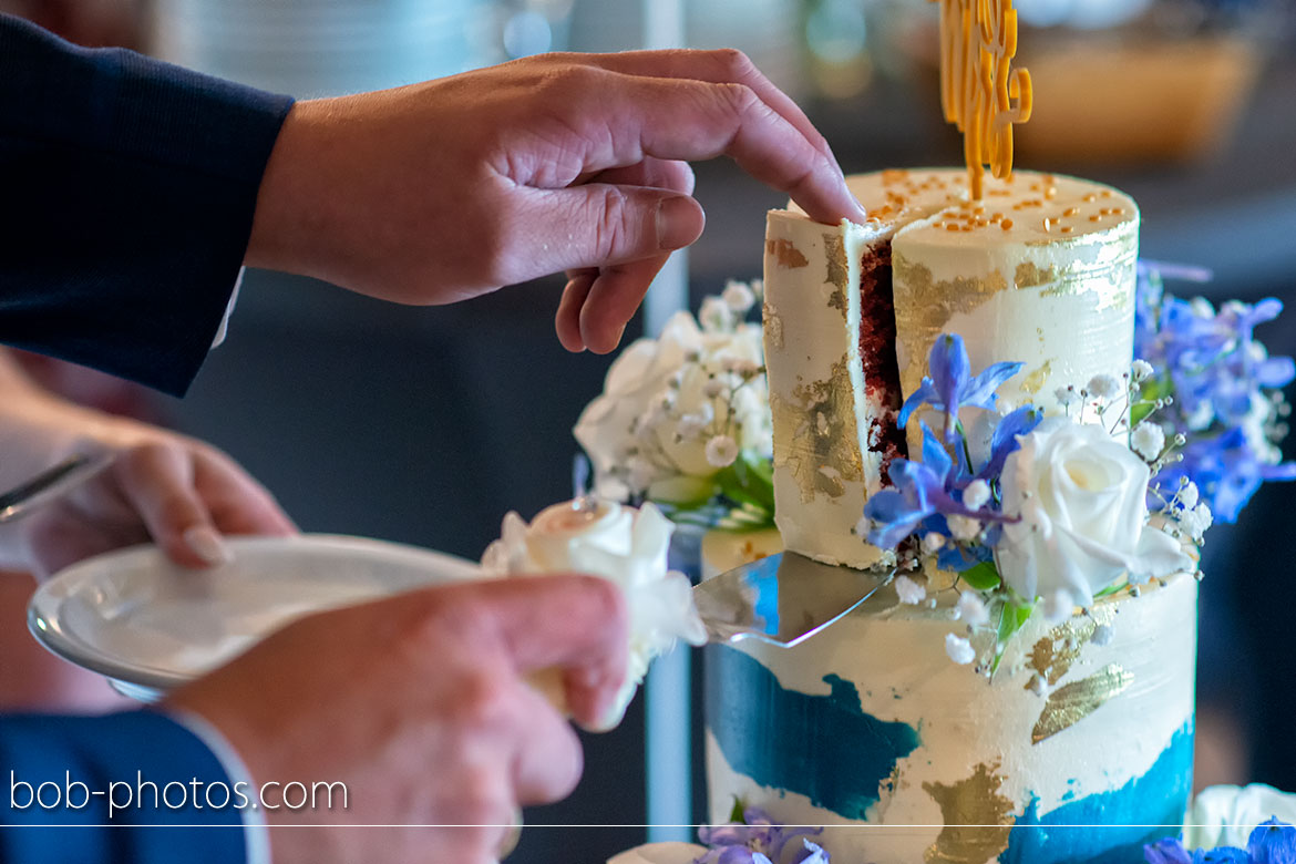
How far away from the viewer does the white plate located at (214,605) sit in mm? Answer: 695 mm
Compute the depth of the silver cake server located at (782,598) in camera coordinates. [mm] Answer: 568 mm
Is the camera more than 300 mm away from the wedding cake located at (923,292)? True or false? Answer: true
Measure how far the white plate located at (214,605) and the wedding cake located at (923,292) are from each other. [mm] Answer: 292 mm
Farther one, the surface at (388,722) or the surface at (712,462)? Answer: the surface at (712,462)
What's the camera depth reading for the surface at (1076,327) in mm? Answer: 559 mm
Camera-to-surface at (103,211) range in mm? Answer: 606 mm
